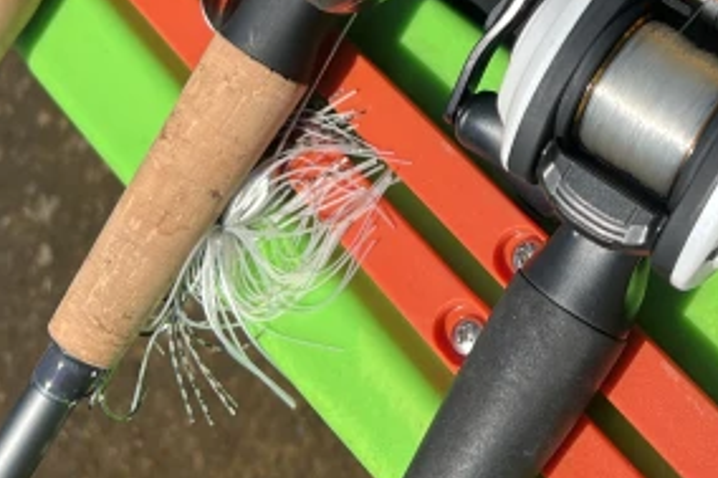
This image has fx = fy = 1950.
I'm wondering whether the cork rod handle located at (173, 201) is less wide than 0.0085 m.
No.

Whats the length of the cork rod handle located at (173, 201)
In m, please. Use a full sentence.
Physically, the cork rod handle located at (173, 201) is about 0.080 m in length.

